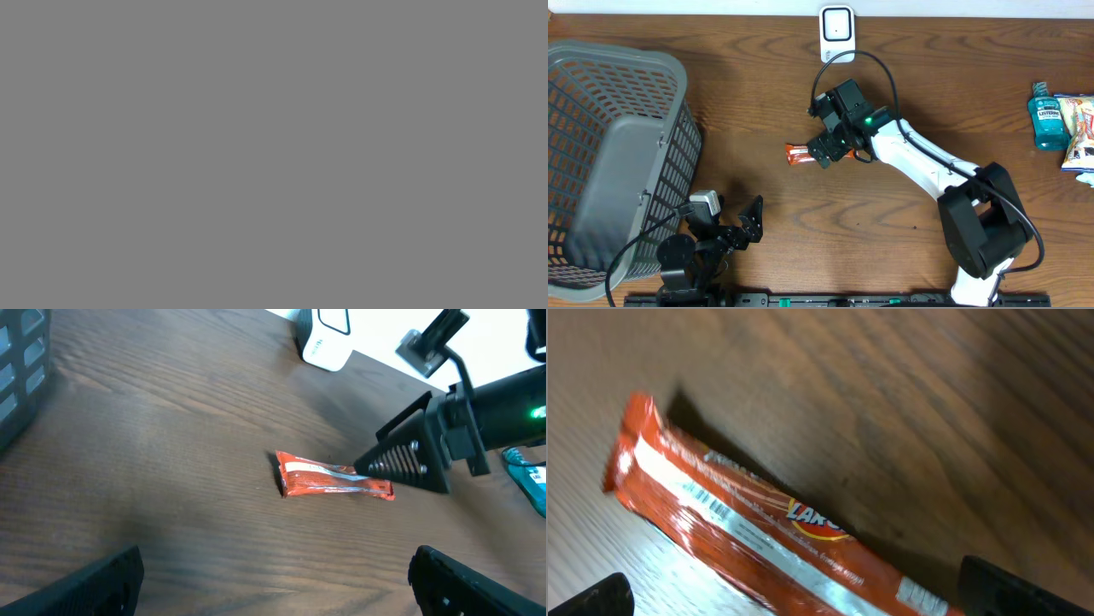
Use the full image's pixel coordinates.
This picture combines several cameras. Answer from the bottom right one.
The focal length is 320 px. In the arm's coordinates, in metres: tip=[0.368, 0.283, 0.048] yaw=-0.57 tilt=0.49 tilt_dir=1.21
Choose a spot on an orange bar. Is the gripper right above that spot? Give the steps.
Orange bar: at (768, 549)
Where the gripper would land: (796, 564)
Offset right in the image ≈ -0.012 m
Offset up in the image ≈ 0.006 m
Image right, in the arm's axes = (cos(yaw), sin(yaw)) = (cos(-0.57), sin(-0.57)) = (0.842, -0.540)
Image up, in the arm's axes = (-sin(yaw), cos(yaw)) = (0.540, 0.842)
Move = offset right · image right + offset up · image up = -0.012 · (0.842, -0.540) + 0.006 · (0.540, 0.842) = (-0.007, 0.012) m
Target = tip + move = (0.368, 0.283) + (-0.007, 0.012) = (0.361, 0.295) m
Distance to move = √((-0.007)² + 0.012²) = 0.014 m
Lined up (within 0.02 m)? 0.014 < 0.02, so yes
